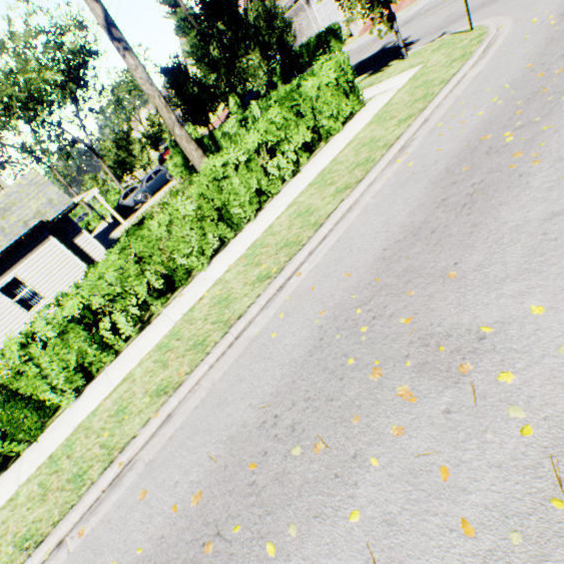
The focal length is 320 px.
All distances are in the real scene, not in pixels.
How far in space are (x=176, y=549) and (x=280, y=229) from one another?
579 centimetres

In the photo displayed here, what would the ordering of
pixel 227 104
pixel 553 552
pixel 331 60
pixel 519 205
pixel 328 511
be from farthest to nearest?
1. pixel 227 104
2. pixel 331 60
3. pixel 519 205
4. pixel 328 511
5. pixel 553 552

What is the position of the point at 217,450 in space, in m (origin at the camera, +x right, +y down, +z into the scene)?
(-0.79, 2.07, 3.85)

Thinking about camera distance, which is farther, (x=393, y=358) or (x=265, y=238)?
(x=265, y=238)

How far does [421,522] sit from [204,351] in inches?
154

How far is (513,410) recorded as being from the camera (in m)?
2.55

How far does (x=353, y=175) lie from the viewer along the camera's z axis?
23.7ft

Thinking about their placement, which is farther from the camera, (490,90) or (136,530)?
(490,90)

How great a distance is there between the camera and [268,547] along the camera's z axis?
2731 millimetres

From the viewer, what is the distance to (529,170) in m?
4.42

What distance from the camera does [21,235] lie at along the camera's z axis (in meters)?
12.9

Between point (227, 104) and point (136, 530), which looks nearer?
point (136, 530)

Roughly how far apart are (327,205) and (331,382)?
13.9 ft

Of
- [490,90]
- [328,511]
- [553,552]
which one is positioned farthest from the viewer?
[490,90]

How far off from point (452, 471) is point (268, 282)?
4.04 metres

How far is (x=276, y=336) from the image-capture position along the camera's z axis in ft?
15.8

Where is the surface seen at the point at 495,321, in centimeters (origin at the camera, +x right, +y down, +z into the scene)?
(205, 38, 316)

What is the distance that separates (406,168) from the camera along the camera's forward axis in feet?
20.9

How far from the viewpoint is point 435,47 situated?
36.0 ft

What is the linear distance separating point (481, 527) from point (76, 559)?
461cm

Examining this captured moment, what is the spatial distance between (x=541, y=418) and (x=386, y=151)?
612 cm

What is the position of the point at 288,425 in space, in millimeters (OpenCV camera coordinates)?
(61, 1615, 3567)

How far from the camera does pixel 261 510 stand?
302 cm
